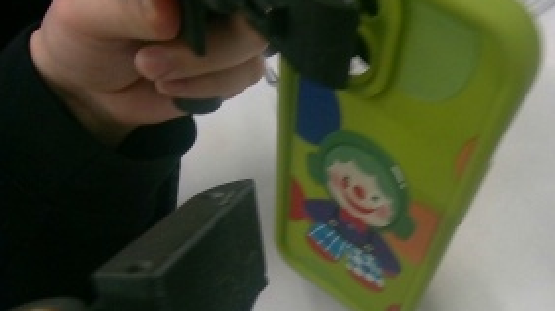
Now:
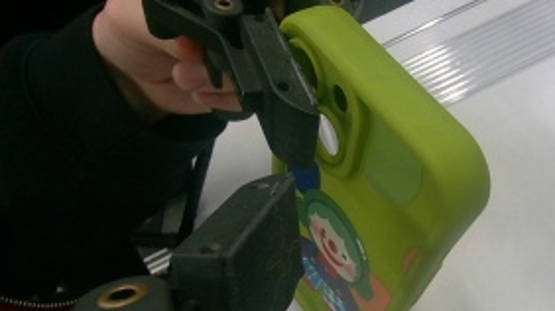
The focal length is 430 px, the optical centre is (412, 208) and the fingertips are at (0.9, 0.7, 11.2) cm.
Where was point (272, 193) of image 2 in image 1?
[224, 203]
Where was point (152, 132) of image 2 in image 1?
[117, 154]
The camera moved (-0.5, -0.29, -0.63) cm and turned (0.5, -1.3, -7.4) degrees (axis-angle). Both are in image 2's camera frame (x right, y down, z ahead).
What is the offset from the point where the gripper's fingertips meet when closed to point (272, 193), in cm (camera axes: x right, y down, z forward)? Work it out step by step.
In image 1: (224, 203)
Lens distortion: small
Without the rotation = (224, 203) rotated by (-0.5, 1.3, 7.4) degrees = (237, 183)
Parallax in x = 237 - 272 = -35 px
Pixels from centre = 237 - 412 = -175 px
Depth = (focal length · move right - pixels from centre · move ahead) / parallax = (430 · (-0.5) - (-175) · (-0.63)) / (-35) = (-215 - 110.25) / (-35) = -325.25 / (-35) = 9.3 cm
Right of the camera = (x - centre x) · depth / focal length = (272 - 412) · 9.3 / 430 = -3.0 cm
Down from the camera = (y - centre y) · depth / focal length = (193 - 208) · 9.3 / 430 = -0.3 cm
Offset = (right, down, depth) - fingertips = (-3.0, -0.3, 9.3) - (0.9, 0.7, 11.2) = (-3.9, -1.0, -1.9) cm
Would the fingertips close on that exact spot? maybe
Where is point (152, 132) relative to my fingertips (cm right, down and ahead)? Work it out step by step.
In image 1: (117, 154)
Lens distortion: small, but the parallax is too slight for a reliable depth
Depth by eye ≈ 25.6 cm
Right of the camera ≈ -15.7 cm
Down from the camera ≈ -4.5 cm
Offset = (right, down, depth) - fingertips = (-15.7, -4.5, 25.6) - (0.9, 0.7, 11.2) = (-16.6, -5.2, 14.4) cm
Would the fingertips close on that exact spot? no
